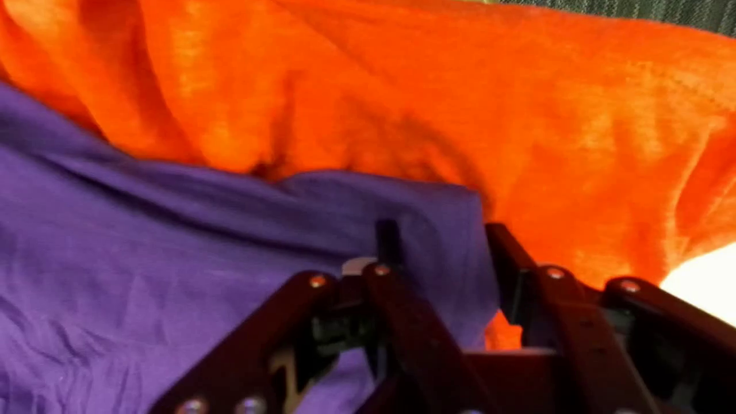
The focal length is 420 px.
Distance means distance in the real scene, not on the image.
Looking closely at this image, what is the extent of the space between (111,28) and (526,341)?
0.168 meters

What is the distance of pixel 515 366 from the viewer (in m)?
0.092

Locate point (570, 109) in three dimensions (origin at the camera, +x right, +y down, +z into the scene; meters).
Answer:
(0.061, -0.030, 0.129)

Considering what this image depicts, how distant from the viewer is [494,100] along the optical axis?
0.132 meters

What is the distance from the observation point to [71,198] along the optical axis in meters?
0.164

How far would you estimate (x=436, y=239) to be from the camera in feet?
0.469

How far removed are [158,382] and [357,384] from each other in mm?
108

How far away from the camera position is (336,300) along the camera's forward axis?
11.7 cm

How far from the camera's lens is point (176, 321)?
0.189 metres

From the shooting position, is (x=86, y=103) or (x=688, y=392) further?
(x=86, y=103)

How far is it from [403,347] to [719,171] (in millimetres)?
118

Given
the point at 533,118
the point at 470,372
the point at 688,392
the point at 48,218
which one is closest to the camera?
the point at 470,372

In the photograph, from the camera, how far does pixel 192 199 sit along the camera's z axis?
0.160 metres

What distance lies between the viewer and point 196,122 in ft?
0.495

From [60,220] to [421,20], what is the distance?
160mm

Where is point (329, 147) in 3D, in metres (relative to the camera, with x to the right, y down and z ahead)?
(-0.014, -0.021, 0.147)

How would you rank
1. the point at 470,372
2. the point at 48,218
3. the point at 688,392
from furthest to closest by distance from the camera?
the point at 48,218, the point at 688,392, the point at 470,372

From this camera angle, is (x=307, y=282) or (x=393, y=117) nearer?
(x=307, y=282)

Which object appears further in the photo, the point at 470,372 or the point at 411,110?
the point at 411,110

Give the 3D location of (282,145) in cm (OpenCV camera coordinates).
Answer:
(-3.1, -2.2, 15.0)

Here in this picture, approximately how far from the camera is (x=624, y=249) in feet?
0.480

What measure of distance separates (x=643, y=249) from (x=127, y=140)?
0.188m

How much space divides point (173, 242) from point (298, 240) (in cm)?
5.4
